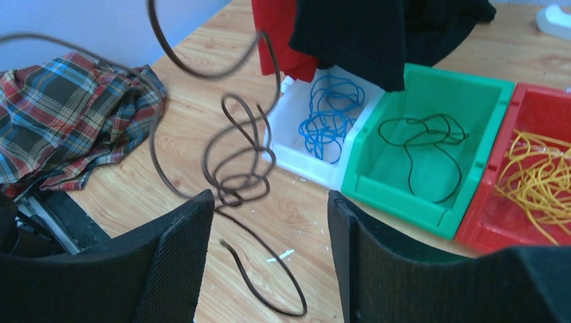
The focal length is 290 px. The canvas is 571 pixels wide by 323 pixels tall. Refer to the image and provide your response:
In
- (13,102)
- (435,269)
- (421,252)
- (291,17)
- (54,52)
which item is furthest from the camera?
(54,52)

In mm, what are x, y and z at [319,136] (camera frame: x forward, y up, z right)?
(427, 35, 54)

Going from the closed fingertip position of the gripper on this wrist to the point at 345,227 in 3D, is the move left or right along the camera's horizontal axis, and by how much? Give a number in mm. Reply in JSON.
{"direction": "right", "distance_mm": 29}

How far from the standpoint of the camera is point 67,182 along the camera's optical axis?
0.491 m

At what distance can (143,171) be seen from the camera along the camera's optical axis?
1.573ft

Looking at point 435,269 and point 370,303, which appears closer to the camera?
point 435,269

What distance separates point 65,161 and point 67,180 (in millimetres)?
33

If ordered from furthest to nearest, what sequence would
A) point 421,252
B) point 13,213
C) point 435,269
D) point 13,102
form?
1. point 13,102
2. point 13,213
3. point 421,252
4. point 435,269

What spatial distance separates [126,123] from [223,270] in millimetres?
329

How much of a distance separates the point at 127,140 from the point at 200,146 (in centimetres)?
15.4

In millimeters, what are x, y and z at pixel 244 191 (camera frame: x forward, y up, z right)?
(406, -44, -53)

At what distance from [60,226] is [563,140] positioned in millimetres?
682

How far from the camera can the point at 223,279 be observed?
0.336 meters

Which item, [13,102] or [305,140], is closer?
[305,140]

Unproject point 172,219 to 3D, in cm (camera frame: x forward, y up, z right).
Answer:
(10.2, -2.1, -3.9)

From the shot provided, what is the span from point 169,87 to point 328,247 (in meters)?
0.484

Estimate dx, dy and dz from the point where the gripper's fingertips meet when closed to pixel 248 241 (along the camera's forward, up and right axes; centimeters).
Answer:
(21.0, -8.1, -3.7)

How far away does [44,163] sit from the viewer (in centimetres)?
48.0

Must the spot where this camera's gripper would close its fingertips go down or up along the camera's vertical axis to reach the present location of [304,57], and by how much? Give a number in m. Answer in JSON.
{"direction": "up", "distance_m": 0.141}

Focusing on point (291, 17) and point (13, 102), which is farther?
point (13, 102)

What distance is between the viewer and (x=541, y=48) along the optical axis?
43.5 centimetres

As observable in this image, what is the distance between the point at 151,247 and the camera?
0.078 metres

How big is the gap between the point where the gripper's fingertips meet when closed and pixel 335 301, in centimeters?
20.1

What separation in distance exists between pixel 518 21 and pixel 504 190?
365mm

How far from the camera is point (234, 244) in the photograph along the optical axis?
1.183 ft

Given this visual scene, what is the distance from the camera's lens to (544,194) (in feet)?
0.882

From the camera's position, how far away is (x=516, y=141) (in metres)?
0.275
